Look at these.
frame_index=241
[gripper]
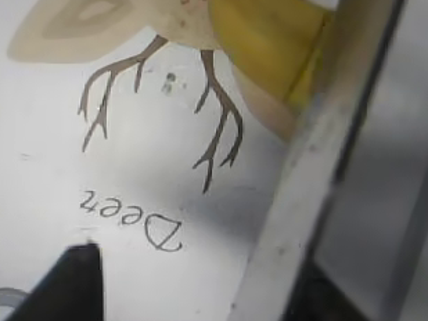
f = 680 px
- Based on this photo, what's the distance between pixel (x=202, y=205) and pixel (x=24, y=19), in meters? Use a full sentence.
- distance from pixel (x=202, y=205) to pixel (x=24, y=19) is roughly 0.105 metres
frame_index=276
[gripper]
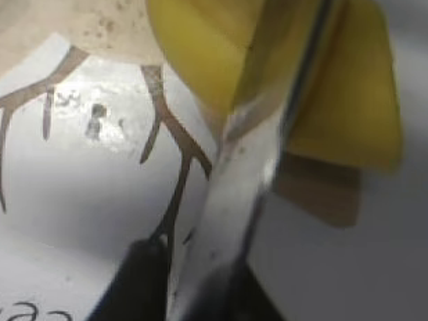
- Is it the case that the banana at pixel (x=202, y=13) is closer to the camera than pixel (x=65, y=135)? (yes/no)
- yes
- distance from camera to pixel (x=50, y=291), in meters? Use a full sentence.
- Pixel (x=50, y=291) has a depth from the camera of 0.177 metres.
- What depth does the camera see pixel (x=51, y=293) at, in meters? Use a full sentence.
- Looking through the camera, pixel (x=51, y=293) is about 0.177 metres away.
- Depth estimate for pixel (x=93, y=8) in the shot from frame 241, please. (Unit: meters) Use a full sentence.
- Pixel (x=93, y=8) in the shot from frame 241 appears at a camera distance of 0.271 metres.
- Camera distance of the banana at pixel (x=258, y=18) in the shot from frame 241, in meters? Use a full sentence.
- Seen from the camera, the banana at pixel (x=258, y=18) in the shot from frame 241 lies at a depth of 0.242 metres.
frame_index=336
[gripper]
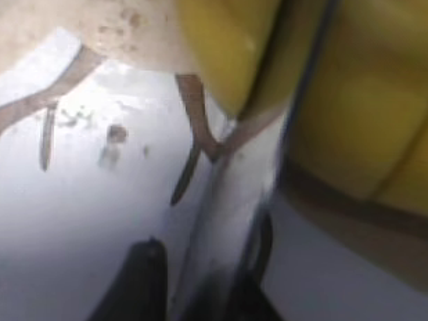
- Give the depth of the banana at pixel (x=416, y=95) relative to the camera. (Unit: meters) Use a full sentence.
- The banana at pixel (x=416, y=95) is at a depth of 0.097 metres.
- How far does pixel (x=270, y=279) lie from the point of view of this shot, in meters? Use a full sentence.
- The camera is separated from pixel (x=270, y=279) by 0.129 metres.
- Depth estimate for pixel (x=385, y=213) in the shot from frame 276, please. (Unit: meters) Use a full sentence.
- The picture puts pixel (x=385, y=213) in the shot from frame 276 at a depth of 0.174 metres.
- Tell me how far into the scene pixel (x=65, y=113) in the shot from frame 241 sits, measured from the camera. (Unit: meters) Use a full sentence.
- The range from the camera to pixel (x=65, y=113) in the shot from frame 241 is 0.275 metres.
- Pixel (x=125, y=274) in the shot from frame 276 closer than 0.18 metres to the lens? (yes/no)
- yes
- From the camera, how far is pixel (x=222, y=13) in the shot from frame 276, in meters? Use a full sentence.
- The camera sees pixel (x=222, y=13) in the shot from frame 276 at a depth of 0.137 metres.
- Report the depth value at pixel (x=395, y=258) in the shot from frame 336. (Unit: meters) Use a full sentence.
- Relative to the camera, pixel (x=395, y=258) in the shot from frame 336 sits at a depth of 0.132 metres.
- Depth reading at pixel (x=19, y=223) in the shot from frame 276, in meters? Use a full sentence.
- Seen from the camera, pixel (x=19, y=223) in the shot from frame 276 lies at a depth of 0.174 metres.
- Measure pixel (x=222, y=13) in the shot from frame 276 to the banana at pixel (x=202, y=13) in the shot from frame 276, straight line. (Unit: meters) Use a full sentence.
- The Euclidean distance from pixel (x=222, y=13) in the shot from frame 276 to the banana at pixel (x=202, y=13) in the shot from frame 276 measures 0.004 metres.
